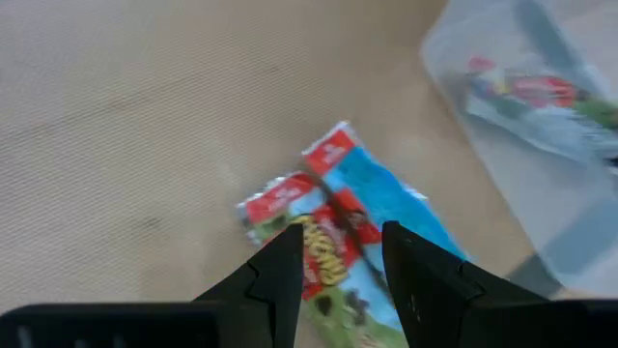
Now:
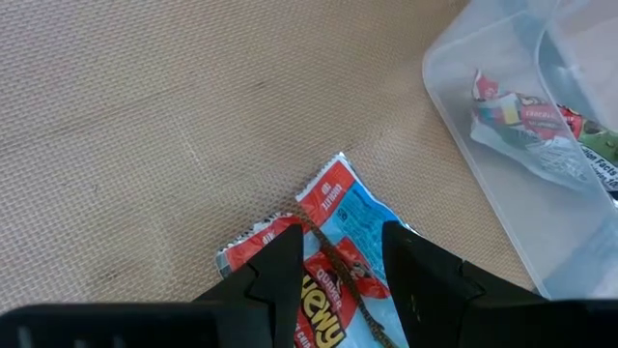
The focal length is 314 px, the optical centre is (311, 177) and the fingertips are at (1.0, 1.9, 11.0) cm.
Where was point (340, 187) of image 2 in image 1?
[342, 148]
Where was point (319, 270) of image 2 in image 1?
[324, 219]
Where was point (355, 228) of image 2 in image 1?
[355, 181]
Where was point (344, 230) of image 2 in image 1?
[344, 181]
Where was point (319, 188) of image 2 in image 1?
[322, 147]
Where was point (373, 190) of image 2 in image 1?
[374, 154]
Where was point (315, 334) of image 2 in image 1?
[321, 272]
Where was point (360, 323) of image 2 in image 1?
[362, 268]
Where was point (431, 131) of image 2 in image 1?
[430, 107]
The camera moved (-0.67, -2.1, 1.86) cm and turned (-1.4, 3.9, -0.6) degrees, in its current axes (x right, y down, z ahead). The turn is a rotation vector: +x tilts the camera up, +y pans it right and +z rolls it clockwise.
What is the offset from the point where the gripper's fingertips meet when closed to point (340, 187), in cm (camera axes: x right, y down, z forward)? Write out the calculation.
Match in image 1: (342, 148)
Lens distortion: small
Without the rotation = (342, 148) rotated by (1.4, -3.9, 0.6) degrees = (321, 141)
Parallax in y = 141 - 187 = -46 px
Pixels from centre = 141 - 177 = -36 px
Depth = (focal length × move down - pixels from centre × move ahead) / parallax = (314 × (-2.1) - (-36) × 1.86) / (-46) = (-659.4 - (-66.96)) / (-46) = -592.44 / (-46) = 12.9 cm
Right of the camera = (x - centre x) × depth / focal length = (340 - 311) × 12.9 / 314 = 1.2 cm
Down from the camera = (y - centre y) × depth / focal length = (187 - 177) × 12.9 / 314 = 0.4 cm
From the fingertips = (right, down, depth) - fingertips = (1.2, 0.4, 12.9) - (1.0, 1.9, 11.0) = (0.2, -1.5, 1.9) cm
Is that point where the fingertips would close? no
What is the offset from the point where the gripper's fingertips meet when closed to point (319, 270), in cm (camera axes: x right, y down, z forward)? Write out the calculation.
Match in image 1: (324, 219)
Lens distortion: small
Without the rotation = (324, 219) rotated by (1.4, -3.9, 0.6) degrees = (302, 211)
Parallax in y = 211 - 270 = -59 px
Pixels from centre = 211 - 177 = 34 px
Depth = (focal length × move down - pixels from centre × move ahead) / parallax = (314 × (-2.1) - 34 × 1.86) / (-59) = (-659.4 - 63.24) / (-59) = -722.64 / (-59) = 12.2 cm
Right of the camera = (x - centre x) × depth / focal length = (319 - 311) × 12.2 / 314 = 0.3 cm
Down from the camera = (y - centre y) × depth / focal length = (270 - 177) × 12.2 / 314 = 3.6 cm
From the fingertips = (right, down, depth) - fingertips = (0.3, 3.6, 12.2) - (1.0, 1.9, 11.0) = (-0.7, 1.7, 1.2) cm
Is that point where the fingertips would close? no
